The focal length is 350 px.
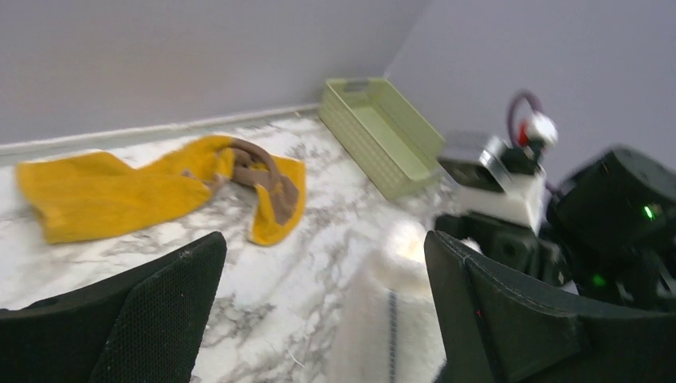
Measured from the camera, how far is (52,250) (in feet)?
1.280

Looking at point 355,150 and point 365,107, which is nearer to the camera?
point 355,150

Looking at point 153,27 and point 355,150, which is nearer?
point 153,27

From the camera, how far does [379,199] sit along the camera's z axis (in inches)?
27.32

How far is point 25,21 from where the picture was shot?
1.182ft

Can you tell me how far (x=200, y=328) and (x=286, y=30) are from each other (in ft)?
1.878

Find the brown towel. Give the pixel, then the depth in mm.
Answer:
(263, 171), 566 mm

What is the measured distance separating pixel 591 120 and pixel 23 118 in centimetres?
91.5

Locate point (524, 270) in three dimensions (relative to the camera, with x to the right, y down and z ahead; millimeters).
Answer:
(109, 45, 204)

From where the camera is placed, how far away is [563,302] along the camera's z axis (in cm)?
7.2

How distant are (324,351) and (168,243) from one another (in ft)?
0.813

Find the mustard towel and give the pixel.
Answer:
[104, 191]

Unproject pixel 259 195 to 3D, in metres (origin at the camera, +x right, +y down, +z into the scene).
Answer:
(-0.123, -0.001, 0.521)

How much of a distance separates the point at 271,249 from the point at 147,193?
0.184m

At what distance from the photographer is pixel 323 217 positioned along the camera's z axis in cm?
59.9

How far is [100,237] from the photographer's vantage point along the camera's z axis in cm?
41.6

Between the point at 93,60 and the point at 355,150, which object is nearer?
the point at 93,60

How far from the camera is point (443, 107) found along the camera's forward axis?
854mm

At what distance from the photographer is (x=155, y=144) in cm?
54.8
